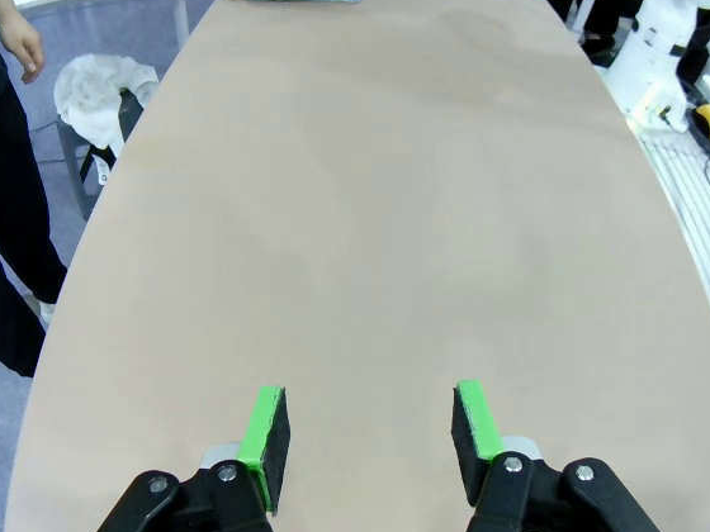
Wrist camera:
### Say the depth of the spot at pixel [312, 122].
17.8 inches.

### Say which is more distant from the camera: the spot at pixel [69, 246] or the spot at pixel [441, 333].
The spot at pixel [69, 246].

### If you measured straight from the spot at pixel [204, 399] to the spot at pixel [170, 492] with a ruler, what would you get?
8.2 inches.

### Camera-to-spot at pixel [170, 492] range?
3.5 inches.

